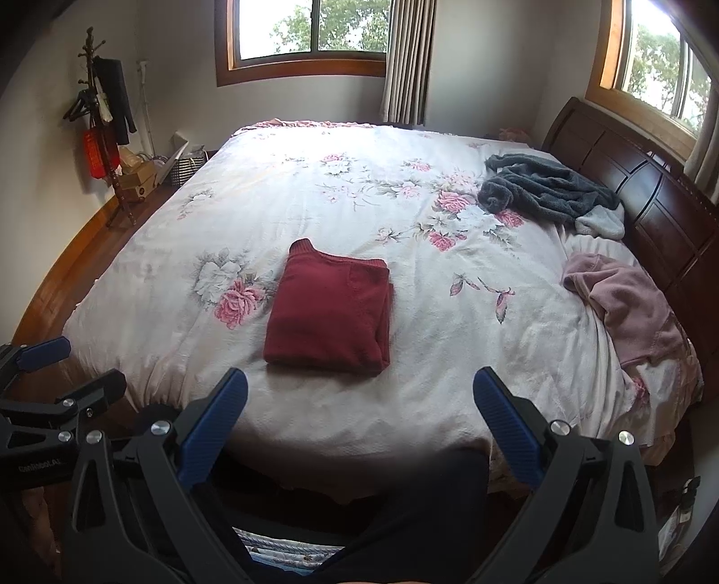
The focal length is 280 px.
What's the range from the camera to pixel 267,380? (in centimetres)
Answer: Pixel 267,380 has a depth from the camera of 46.9 cm.
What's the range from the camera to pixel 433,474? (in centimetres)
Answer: Pixel 433,474 has a depth from the camera of 35.8 cm.
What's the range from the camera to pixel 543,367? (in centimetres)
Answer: Pixel 543,367 has a depth from the camera of 49.5 cm.
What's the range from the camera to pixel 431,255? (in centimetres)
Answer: Pixel 431,255 has a depth from the camera of 70.9 cm.
